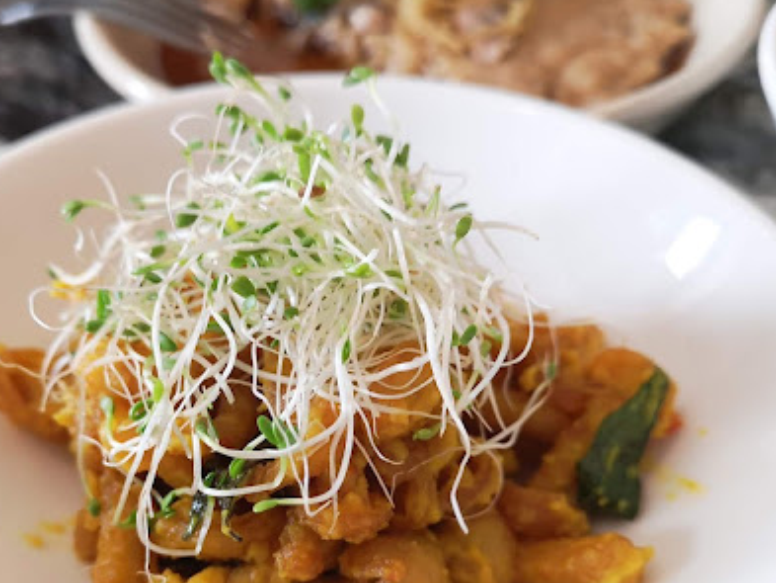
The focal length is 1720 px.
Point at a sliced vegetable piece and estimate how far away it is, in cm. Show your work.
Location: (620, 453)
Opposite edges: (595, 512), (656, 368)
Span in pixels = √((656 - 595)² + (512 - 368)²) = 156 px
True span ≈ 3.2 cm
Depth = focal length · true span / span in pixels = 1720 · 3.2 / 156 = 35.3 cm
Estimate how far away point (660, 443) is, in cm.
36.3
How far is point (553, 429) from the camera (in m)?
0.367
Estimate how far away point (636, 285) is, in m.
0.384
